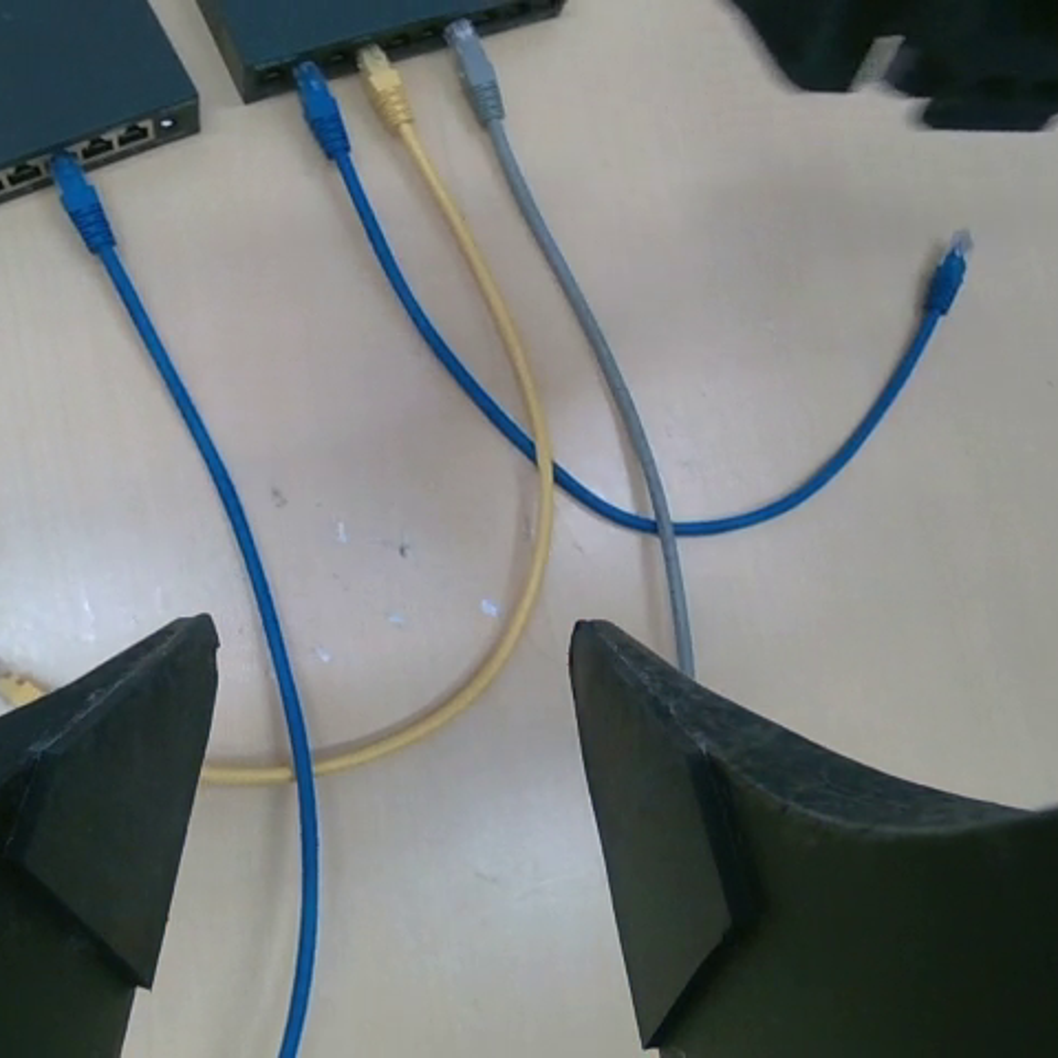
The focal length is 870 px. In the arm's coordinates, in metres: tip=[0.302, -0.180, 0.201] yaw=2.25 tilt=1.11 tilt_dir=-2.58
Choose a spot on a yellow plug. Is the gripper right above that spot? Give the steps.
Yellow plug: at (380, 76)
Going straight down, the gripper lands at: (299, 681)
Error right in the picture ≈ 0.025 m
Error up in the picture ≈ 0.247 m
Picture right, in the arm's axes = (cos(yaw), sin(yaw)) = (cos(2.25), sin(2.25)) = (-0.628, 0.778)
Picture up, in the arm's axes = (-sin(yaw), cos(yaw)) = (-0.778, -0.628)
Move = error right × picture right + error up × picture up = 0.025 × (-0.628, 0.778) + 0.247 × (-0.778, -0.628) = (-0.208, -0.136) m
Target = tip + move = (0.302, -0.180) + (-0.208, -0.136) = (0.094, -0.316) m
Distance to move = √((-0.208)² + (-0.136)²) = 0.249 m
Lined up (within 0.02 m)? 0.249 ≥ 0.02, so no
